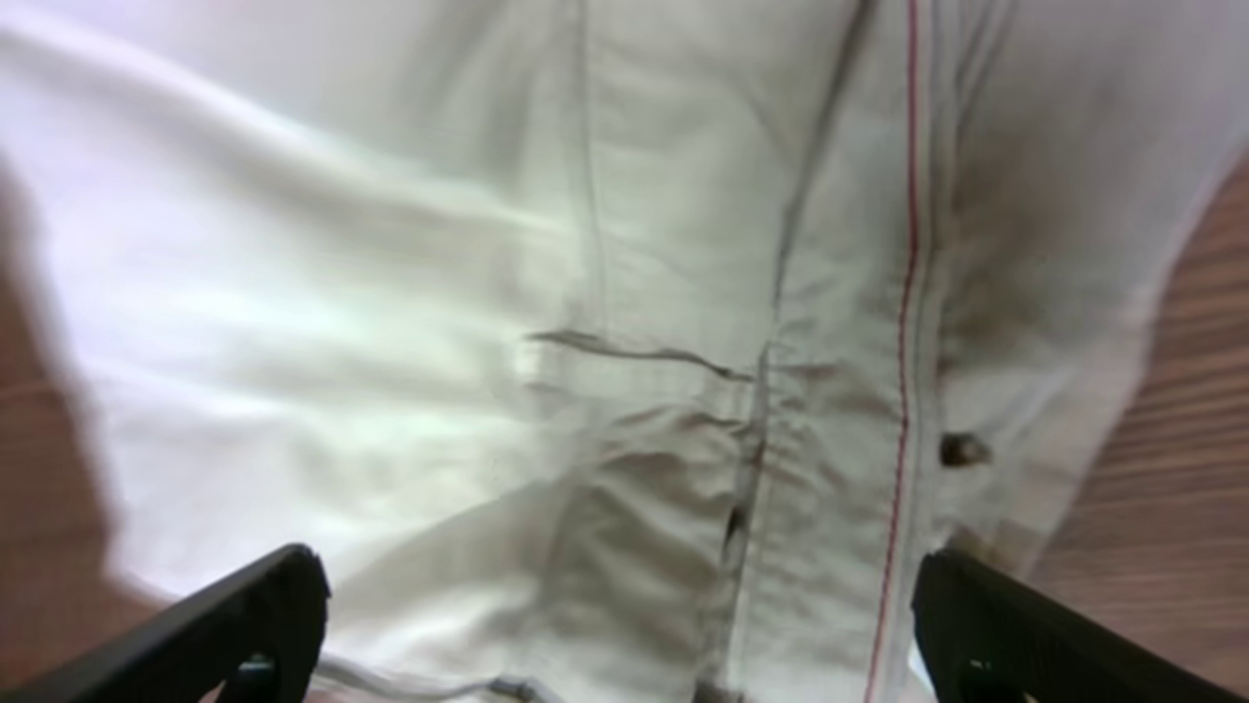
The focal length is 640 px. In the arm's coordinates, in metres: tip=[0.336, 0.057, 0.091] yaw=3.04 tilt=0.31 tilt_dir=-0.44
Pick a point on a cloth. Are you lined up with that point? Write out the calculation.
Cloth: at (539, 289)
Where the gripper would land: (711, 380)
Offset right in the image ≈ -0.050 m
Offset up in the image ≈ 0.021 m
Image right, in the arm's axes = (cos(yaw), sin(yaw)) = (cos(3.04), sin(3.04)) = (-0.995, 0.101)
Image up, in the arm's axes = (-sin(yaw), cos(yaw)) = (-0.101, -0.995)
Move = offset right × image right + offset up × image up = -0.050 × (-0.995, 0.101) + 0.021 × (-0.101, -0.995) = (0.048, -0.026) m
Target = tip + move = (0.336, 0.057) + (0.048, -0.026) = (0.384, 0.031) m
Length of the move = √(0.048² + (-0.026)²) = 0.055 m
Lined up (within 0.02 m)? 0.055 ≥ 0.02, so no
